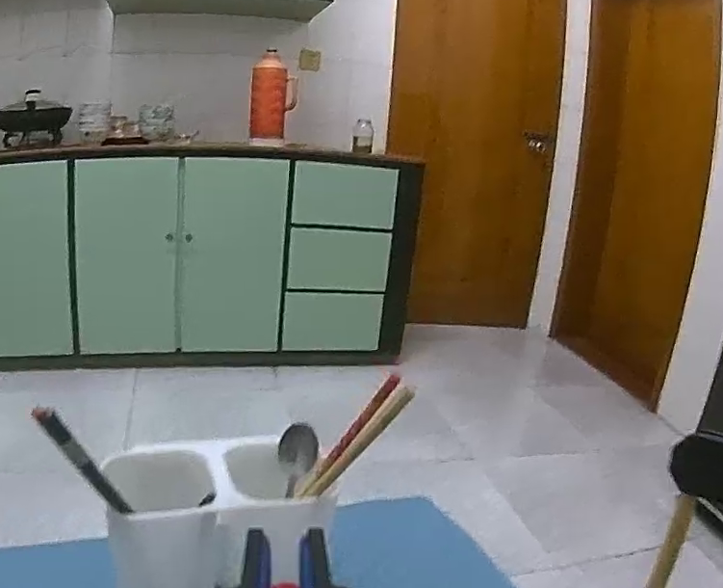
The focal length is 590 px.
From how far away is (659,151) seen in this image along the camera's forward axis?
7.953 feet

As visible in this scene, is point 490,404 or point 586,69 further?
point 586,69

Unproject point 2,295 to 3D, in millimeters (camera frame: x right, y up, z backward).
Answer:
(-1238, 41, -1795)

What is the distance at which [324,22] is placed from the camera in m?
2.401

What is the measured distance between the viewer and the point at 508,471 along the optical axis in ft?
5.327

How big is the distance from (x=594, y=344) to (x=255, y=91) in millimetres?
2045

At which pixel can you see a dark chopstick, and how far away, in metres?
[83, 461], 0.265 metres

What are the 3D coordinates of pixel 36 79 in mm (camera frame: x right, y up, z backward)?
(-1295, 960, -2090)

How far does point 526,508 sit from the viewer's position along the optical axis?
144.9 centimetres

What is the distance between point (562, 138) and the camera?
2.842 metres

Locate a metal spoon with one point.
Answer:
[296,454]

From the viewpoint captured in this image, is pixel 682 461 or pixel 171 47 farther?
pixel 171 47

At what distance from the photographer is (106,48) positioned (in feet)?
7.076

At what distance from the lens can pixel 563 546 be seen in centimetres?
130.3

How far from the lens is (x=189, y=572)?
32.9 cm

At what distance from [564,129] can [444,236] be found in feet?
2.828

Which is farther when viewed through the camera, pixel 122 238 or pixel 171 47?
pixel 171 47

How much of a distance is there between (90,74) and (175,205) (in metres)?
0.837

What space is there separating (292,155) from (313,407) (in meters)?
0.843

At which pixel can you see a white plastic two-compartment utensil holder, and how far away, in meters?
(184, 546), 0.319 meters
